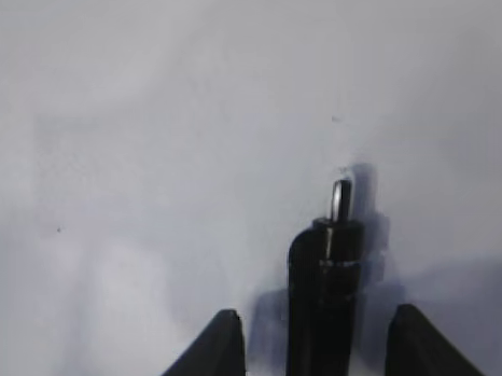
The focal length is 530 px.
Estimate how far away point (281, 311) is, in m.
0.12
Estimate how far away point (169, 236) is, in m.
0.13
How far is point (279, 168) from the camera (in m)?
0.12
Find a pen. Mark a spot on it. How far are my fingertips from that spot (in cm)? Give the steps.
Where the fingertips would meet: pixel (312, 324), depth ~ 12.1 cm
Pen: pixel (323, 260), depth ~ 11.2 cm
Forward = object depth - fingertip depth = 11.2 - 12.1 = -0.9 cm
Right of the fingertips ~ 0.3 cm
Down from the fingertips ~ -1.5 cm
Straight-line distance = sqrt(forward**2 + right**2 + down**2) = sqrt((-0.9)**2 + 0.3**2 + (-1.5)**2) = 1.8 cm
